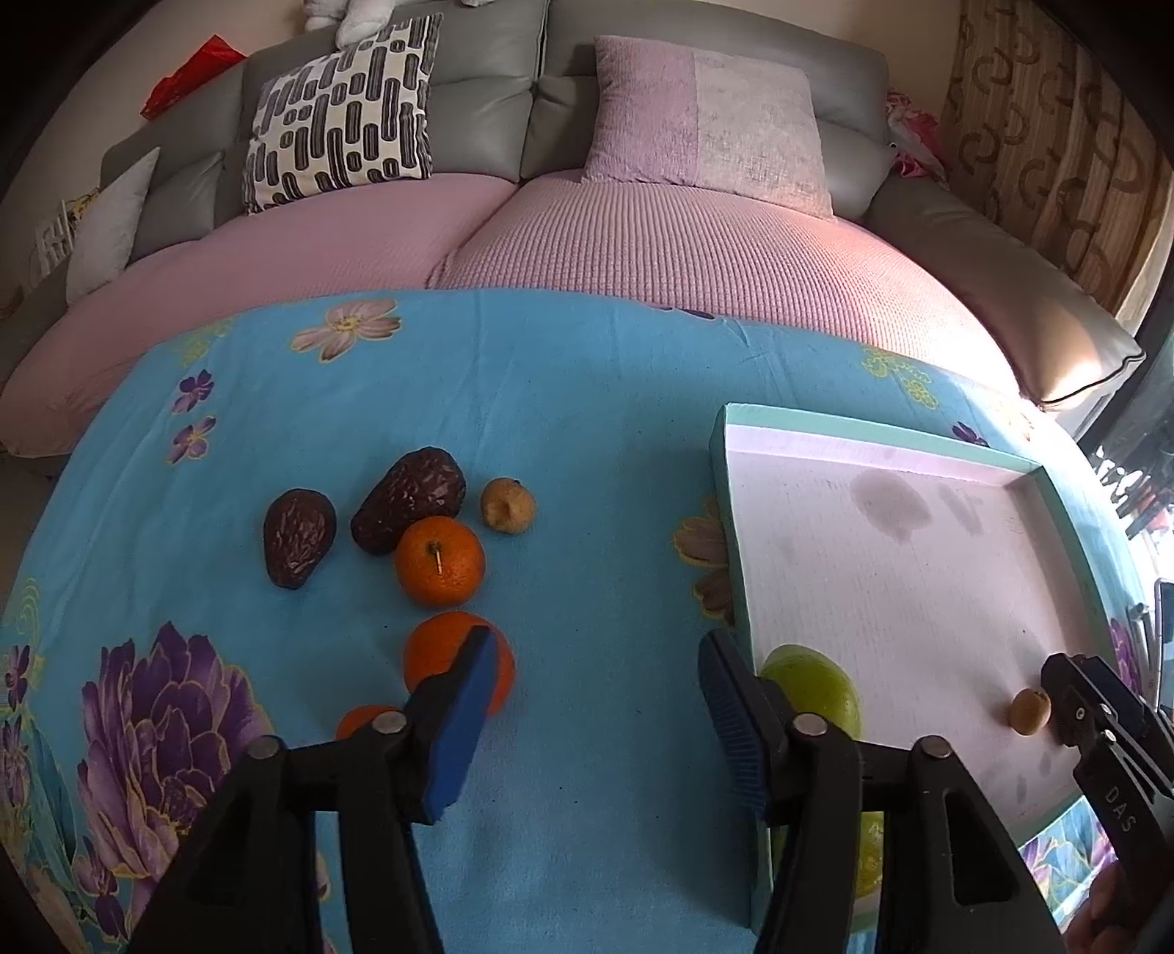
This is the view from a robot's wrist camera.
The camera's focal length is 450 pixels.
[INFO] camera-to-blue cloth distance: 12.7 cm.
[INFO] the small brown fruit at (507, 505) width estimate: 2.4 cm.
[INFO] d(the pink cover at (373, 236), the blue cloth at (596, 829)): 57.8 cm.
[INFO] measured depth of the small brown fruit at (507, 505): 18.4 cm.
